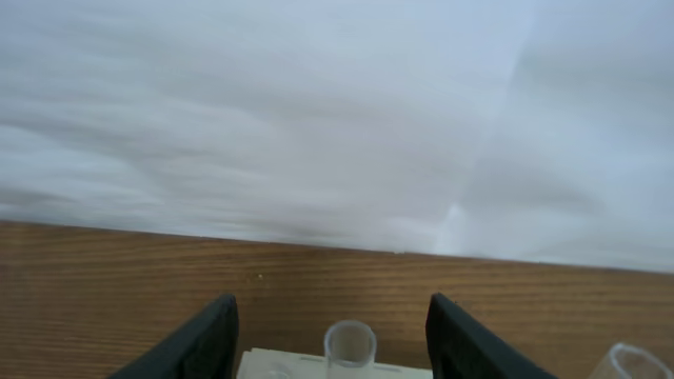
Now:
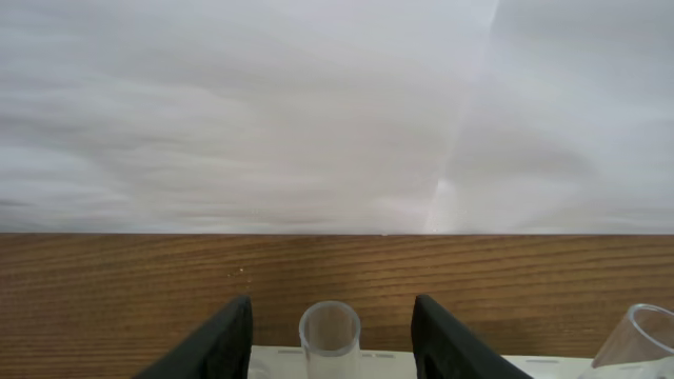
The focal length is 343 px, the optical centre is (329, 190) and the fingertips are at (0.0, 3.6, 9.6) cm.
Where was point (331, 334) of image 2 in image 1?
[351, 349]
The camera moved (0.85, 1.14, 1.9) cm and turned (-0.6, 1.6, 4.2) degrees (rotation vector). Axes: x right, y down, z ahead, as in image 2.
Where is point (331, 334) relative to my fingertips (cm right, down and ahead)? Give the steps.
Match in image 1: (351, 349)
Lens distortion: small
Without the rotation = (351, 349) rotated by (0.6, -1.6, -4.2) degrees = (353, 343)
Disparity in x = 353 - 331 = 22 px
Pixels from centre = 353 - 329 = 24 px
Depth = (focal length * move right - pixels from centre * move ahead) / disparity = (343 * 0.85 - 24 * 1.9) / 22 = (291.55 - 45.6) / 22 = 245.95 / 22 = 11.2 cm
Right of the camera = (x - centre x) * depth / focal length = (331 - 329) * 11.2 / 343 = 0.1 cm
Down from the camera = (y - centre y) * depth / focal length = (334 - 190) * 11.2 / 343 = 4.7 cm
From the fingertips = (right, down, depth) - fingertips = (0.1, 4.7, 11.2) - (0.0, 3.6, 9.6) = (0.1, 1.1, 1.6) cm
Is that point where the fingertips would close? maybe
